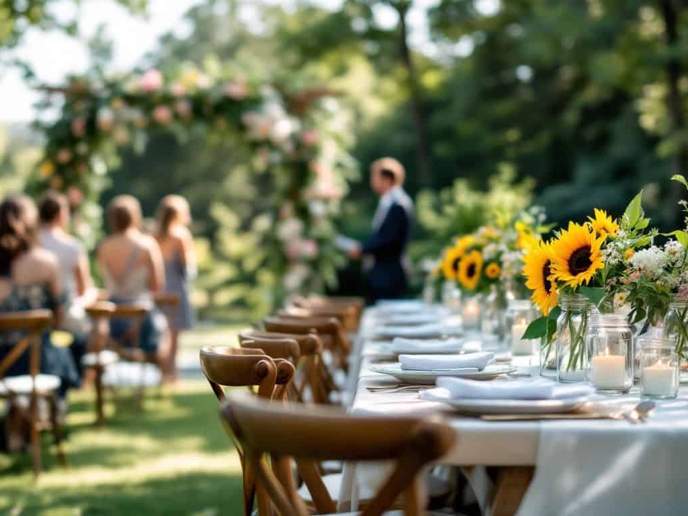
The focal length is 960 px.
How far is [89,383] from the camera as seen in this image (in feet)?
29.9

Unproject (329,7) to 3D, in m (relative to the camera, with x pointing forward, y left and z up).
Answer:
(18.89, 0.28, 4.91)

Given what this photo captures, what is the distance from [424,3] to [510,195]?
30.8ft

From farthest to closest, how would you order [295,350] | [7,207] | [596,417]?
[7,207], [295,350], [596,417]

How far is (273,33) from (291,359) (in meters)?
19.8

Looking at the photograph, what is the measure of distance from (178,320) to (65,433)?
207 centimetres

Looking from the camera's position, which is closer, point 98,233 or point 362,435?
point 362,435

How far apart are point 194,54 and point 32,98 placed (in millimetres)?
27360

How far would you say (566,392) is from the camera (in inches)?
83.0

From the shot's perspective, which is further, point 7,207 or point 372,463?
point 7,207

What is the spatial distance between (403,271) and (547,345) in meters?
5.22

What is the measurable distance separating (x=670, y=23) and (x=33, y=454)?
500 inches

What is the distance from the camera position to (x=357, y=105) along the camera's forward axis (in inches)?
1100

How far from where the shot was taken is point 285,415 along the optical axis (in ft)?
5.47

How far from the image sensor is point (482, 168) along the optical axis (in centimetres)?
2440

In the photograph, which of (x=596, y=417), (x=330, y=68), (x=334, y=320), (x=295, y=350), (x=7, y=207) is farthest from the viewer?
(x=330, y=68)

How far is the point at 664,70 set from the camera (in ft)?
48.6

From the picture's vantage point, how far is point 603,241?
2605mm

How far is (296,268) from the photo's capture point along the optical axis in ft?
32.1

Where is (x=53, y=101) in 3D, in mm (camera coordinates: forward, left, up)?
(9639, 2929, 1575)

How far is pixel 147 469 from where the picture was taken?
5.53 m

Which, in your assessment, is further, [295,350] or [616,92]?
[616,92]

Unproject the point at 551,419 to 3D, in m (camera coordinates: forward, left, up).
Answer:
(2.04, -0.44, -0.34)
